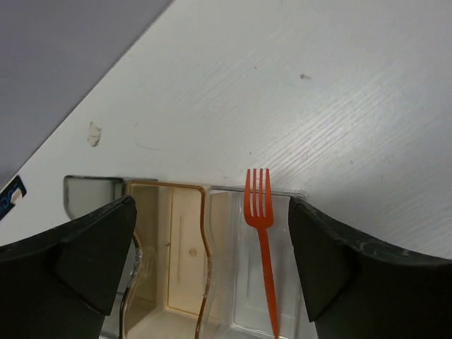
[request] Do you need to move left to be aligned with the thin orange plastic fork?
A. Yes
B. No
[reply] B
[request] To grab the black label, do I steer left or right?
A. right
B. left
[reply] B
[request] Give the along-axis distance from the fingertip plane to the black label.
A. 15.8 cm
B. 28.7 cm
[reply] A
